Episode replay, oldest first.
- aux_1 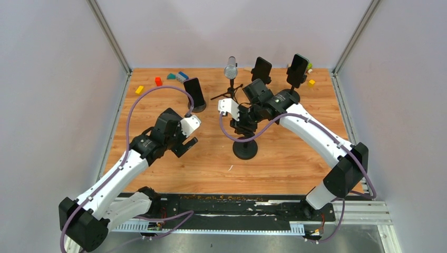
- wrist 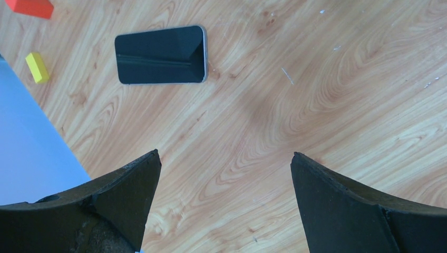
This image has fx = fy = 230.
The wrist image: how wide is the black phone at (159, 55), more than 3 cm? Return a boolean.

true

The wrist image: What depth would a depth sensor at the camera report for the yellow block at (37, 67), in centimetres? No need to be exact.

41 cm

